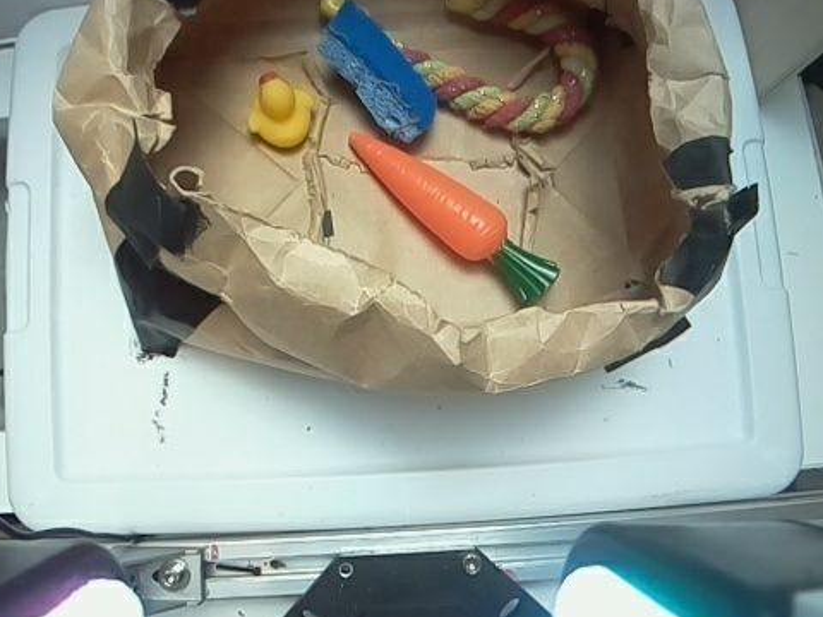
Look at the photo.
Identify the one closer to the camera: the orange carrot or the brown paper bowl.
The brown paper bowl
In the real world, how wide is the blue sponge?
Around 3.0 centimetres
The brown paper bowl at (324, 292) from the white lid at (410, 437), distance?
Around 12.9 centimetres
